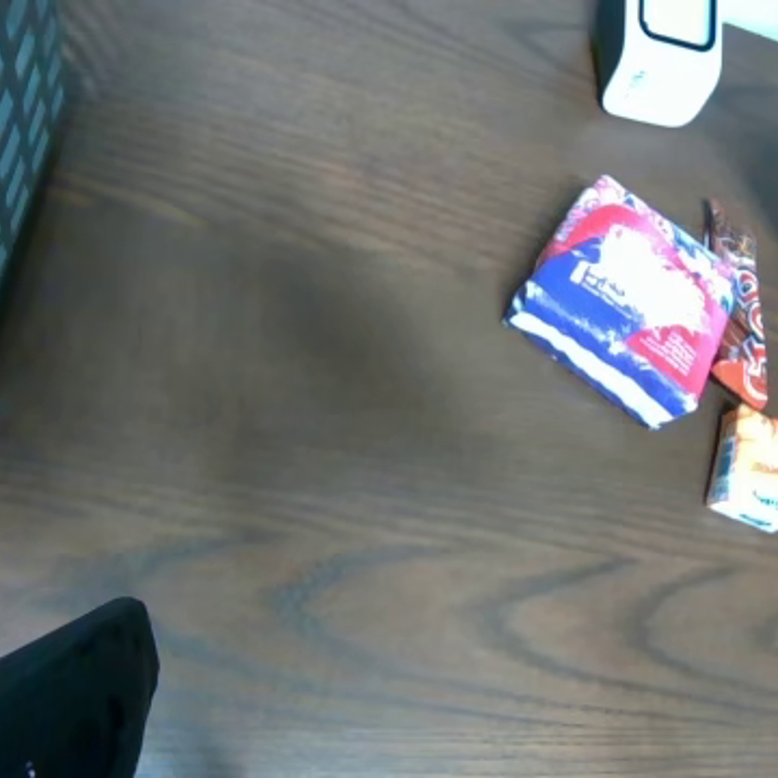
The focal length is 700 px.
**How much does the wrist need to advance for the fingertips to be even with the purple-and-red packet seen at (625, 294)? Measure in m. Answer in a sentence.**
Ignoring sideways offset, the purple-and-red packet seen at (625, 294) is ahead of the fingertips along the approach axis by 0.374 metres.

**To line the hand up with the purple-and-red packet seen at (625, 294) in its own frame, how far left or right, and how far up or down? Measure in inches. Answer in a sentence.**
Aligning the claw with the purple-and-red packet seen at (625, 294) in the gripper's own frame takes 3.6 inches right and 3.0 inches down.

